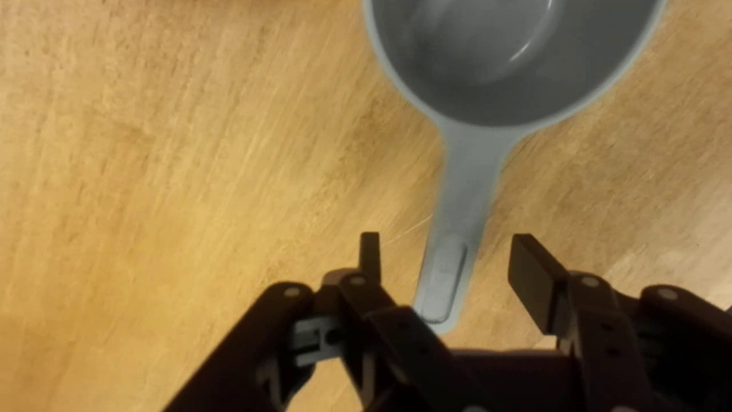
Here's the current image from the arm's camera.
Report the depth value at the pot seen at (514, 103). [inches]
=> Approx. 6.2 inches
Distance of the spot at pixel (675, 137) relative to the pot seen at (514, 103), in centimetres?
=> Approx. 8.8 centimetres
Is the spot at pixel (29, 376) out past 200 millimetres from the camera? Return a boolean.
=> True
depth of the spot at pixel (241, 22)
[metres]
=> Approx. 0.176 metres
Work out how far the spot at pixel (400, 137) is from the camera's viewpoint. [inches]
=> Approx. 7.6 inches
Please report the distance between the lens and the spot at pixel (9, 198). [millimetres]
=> Approx. 212 millimetres
